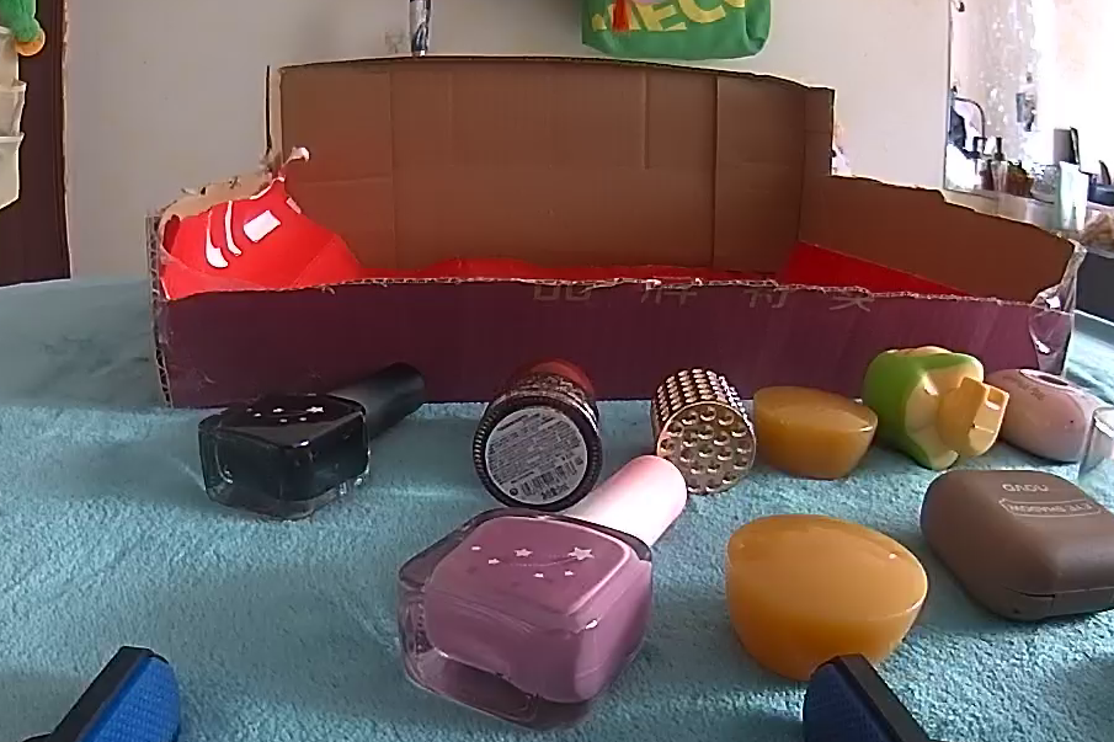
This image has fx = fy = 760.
Calling sorted(objects, key=lambda o: o.y) on pixel coordinates with y pointing down, which is last, the pink nail polish bottle at [524, 610] or the studded gold cylinder at [702, 427]?
the pink nail polish bottle

If I poke the black bottle at [284, 454] on its right side, will it slide toward the centre of the photo?
no

To check whether a tray fits between them, you run a ruler from the pink nail polish bottle at [524, 610] toward the studded gold cylinder at [702, 427]. Which way in the picture does it point, right or left?
right

After a horizontal mirror of the image, is the studded gold cylinder at [702, 427] found to the right or left of the black bottle at [284, 454]?
left

If pixel size alone were used to judge real size, would that method overestimate or underestimate the pink nail polish bottle at [524, 610] relative to the black bottle at [284, 454]?
overestimate

Scrolling through this picture from its upper end, which of the pink nail polish bottle at [524, 610] or the studded gold cylinder at [702, 427] do you come across first?
the studded gold cylinder

